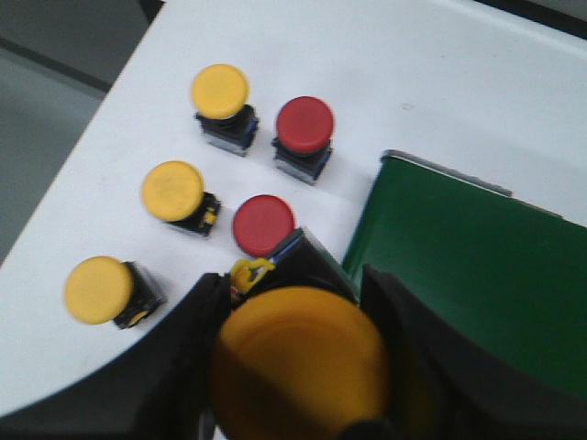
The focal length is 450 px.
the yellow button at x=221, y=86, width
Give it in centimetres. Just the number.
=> 3.6
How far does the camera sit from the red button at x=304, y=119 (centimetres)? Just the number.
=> 28.7
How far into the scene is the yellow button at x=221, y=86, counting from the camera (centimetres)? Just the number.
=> 29.3
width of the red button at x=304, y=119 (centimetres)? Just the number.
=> 3.6
